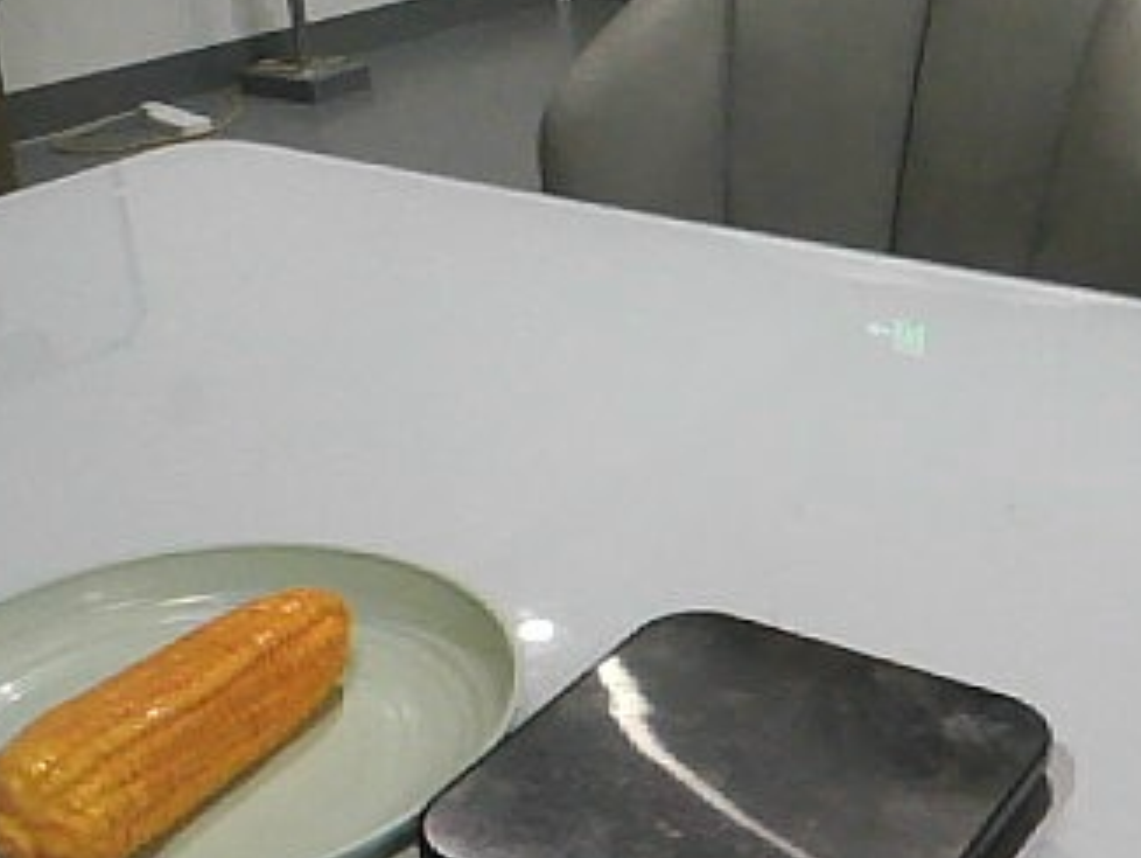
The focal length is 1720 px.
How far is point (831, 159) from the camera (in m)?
1.26
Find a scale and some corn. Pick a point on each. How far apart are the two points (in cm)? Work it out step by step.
Scale: pixel (740, 782), depth ≈ 46.5 cm
Corn: pixel (110, 768), depth ≈ 46.7 cm
Gap across the image ≈ 17.0 cm
Depth gap = 46.7 - 46.5 = 0.2 cm
Distance = sqrt(gap across the image^2 + depth gap^2) = sqrt(17.0^2 + 0.2^2) = 17.0 cm
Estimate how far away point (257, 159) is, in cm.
114.1
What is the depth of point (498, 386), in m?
0.81
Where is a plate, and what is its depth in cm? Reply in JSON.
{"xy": [428, 688], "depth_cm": 55.7}
